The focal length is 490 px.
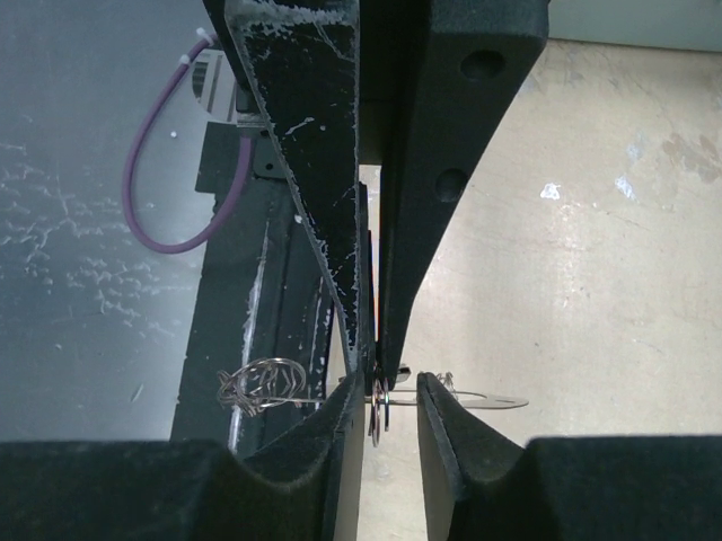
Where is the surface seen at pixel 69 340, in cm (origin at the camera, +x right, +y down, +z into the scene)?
(-23.2, 5.6, 40.6)

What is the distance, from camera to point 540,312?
407mm

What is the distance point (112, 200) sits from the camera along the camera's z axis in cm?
43.2

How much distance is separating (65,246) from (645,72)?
1.803ft

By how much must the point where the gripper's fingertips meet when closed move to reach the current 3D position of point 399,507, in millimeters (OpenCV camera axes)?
(21, 157, 229)

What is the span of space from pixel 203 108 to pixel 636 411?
45.7 cm

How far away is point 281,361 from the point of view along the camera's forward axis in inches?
15.59

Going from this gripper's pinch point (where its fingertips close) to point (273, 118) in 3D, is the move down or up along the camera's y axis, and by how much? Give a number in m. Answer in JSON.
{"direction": "up", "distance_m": 0.058}

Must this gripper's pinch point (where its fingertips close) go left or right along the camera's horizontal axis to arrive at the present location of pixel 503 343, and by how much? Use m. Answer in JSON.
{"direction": "right", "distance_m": 0.110}

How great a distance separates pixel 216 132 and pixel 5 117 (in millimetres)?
184

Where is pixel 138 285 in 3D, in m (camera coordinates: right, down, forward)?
(-0.182, 0.013, 0.415)

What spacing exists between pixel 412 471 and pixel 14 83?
0.483 meters

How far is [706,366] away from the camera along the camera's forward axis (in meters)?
0.393

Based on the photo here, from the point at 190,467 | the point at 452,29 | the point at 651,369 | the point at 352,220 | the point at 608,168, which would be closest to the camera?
the point at 190,467

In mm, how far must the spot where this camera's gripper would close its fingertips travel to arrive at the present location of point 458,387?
266

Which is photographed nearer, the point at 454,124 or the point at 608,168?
the point at 454,124

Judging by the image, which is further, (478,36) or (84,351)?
(84,351)

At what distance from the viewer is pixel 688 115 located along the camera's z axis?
44.4cm

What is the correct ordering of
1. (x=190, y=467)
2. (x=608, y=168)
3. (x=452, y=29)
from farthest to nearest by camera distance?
(x=608, y=168), (x=452, y=29), (x=190, y=467)

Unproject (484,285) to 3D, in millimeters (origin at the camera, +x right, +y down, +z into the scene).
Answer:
(106, 13, 414)

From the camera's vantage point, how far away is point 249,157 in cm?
43.1

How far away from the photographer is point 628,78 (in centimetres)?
45.4

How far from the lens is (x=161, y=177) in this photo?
436 millimetres

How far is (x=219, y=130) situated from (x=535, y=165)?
285mm

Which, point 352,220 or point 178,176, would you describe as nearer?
point 352,220

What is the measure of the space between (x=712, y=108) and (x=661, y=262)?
168 millimetres

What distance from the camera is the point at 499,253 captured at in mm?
419
